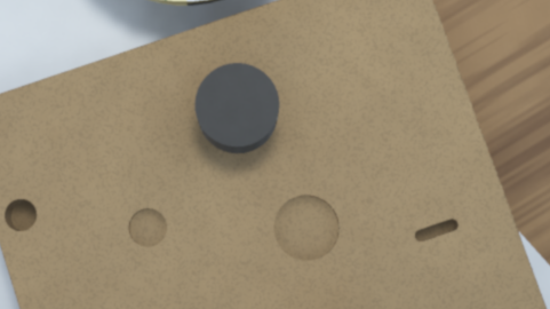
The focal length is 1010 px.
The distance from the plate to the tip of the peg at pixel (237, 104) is 1.0 inches.
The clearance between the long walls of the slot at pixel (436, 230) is 0.2 inches.
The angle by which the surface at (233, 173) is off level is 0°.
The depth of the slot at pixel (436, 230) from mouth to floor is 0.3 inches.
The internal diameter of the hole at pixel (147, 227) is 0.6 inches.
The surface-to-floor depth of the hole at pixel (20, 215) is 0.5 inches.
